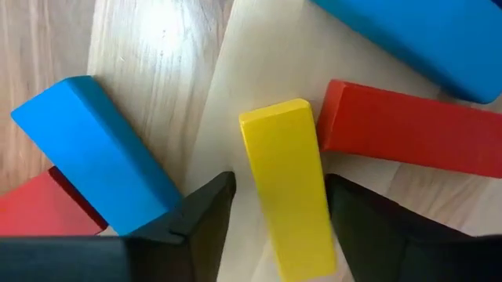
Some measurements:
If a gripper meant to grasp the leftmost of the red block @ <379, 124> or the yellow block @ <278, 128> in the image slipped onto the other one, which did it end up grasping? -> the red block
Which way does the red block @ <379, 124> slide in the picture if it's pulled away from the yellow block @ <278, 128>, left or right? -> right
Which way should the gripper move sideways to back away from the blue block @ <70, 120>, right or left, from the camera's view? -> right
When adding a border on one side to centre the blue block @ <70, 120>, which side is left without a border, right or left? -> right
